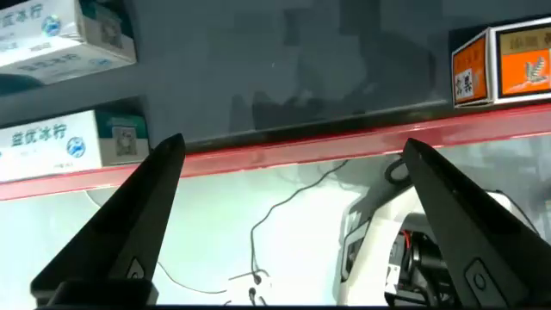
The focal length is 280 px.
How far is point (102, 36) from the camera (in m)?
0.195
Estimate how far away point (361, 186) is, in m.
1.064
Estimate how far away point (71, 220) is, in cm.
133.8
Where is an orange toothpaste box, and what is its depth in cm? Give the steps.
Location: (500, 63)
Endpoints: (498, 27), (506, 103)
Apparent size = sqrt((506 - 498)^2 + (103 - 27)^2) = 76 px
Actual size: about 3.6 cm
Depth = focal length * actual size / apparent size = 280 * 3.6 / 76 = 13.3 cm
